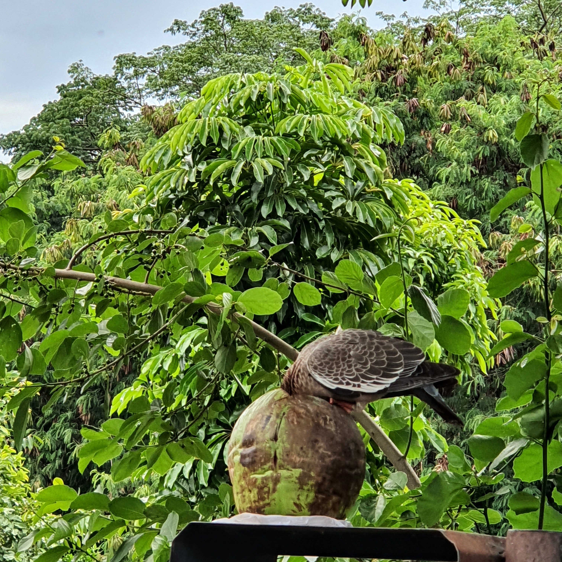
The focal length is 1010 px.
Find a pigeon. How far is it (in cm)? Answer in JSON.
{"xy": [368, 371], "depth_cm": 134.3}
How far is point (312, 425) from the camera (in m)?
1.33
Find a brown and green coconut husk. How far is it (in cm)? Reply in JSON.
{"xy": [295, 457], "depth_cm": 131.7}
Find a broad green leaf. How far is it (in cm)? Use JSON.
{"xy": [438, 497], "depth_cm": 140.0}
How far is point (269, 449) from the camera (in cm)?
132.7
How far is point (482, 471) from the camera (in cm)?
153.7
